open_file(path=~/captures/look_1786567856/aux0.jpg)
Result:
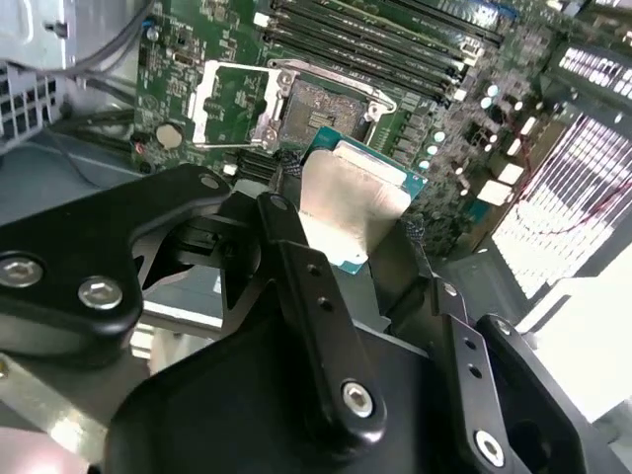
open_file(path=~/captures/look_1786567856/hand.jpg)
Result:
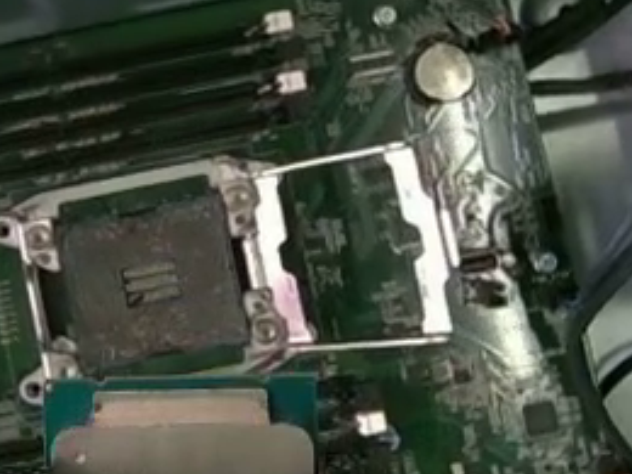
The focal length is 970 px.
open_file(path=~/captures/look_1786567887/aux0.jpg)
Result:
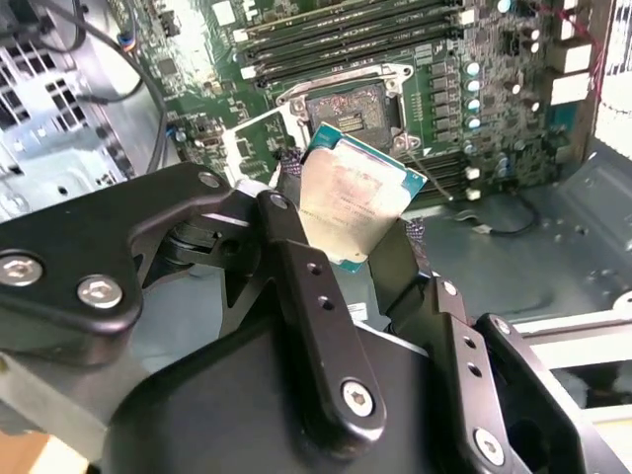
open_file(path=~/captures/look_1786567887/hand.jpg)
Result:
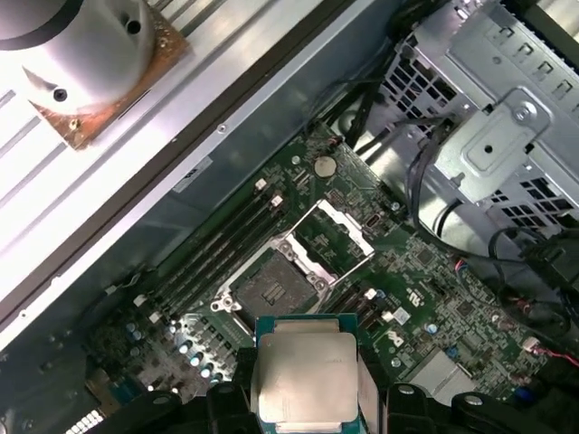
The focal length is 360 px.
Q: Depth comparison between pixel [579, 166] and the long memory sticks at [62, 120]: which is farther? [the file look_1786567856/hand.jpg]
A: Farther: pixel [579, 166]
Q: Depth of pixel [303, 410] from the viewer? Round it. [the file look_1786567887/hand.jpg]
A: Somewhere near 0.15m.
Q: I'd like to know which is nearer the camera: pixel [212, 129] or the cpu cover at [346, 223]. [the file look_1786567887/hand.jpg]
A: It's pixel [212, 129].
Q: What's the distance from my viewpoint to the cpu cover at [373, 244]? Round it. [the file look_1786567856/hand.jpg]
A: Around 0.35m.
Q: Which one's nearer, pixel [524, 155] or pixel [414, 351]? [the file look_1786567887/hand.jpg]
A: Pixel [524, 155].
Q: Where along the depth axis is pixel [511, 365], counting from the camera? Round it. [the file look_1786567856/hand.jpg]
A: The camera is 0.36m from pixel [511, 365].
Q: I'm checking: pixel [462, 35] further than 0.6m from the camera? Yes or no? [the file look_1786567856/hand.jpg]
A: no
